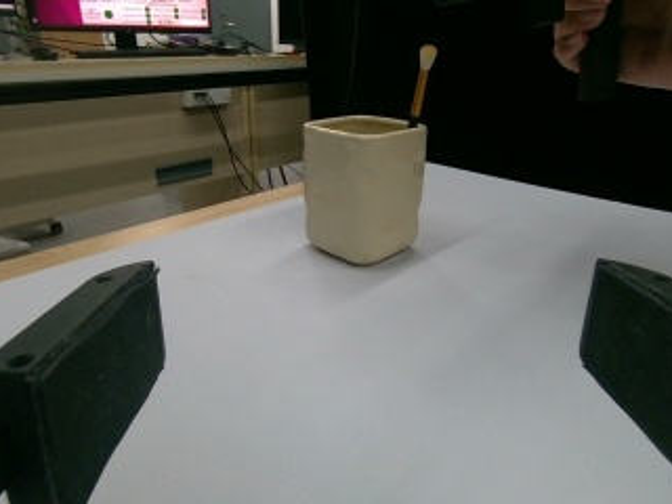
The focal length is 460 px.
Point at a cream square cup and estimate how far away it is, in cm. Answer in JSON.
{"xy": [366, 152], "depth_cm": 33.0}
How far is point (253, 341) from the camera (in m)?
0.28
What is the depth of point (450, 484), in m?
0.19
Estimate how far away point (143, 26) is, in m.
1.60
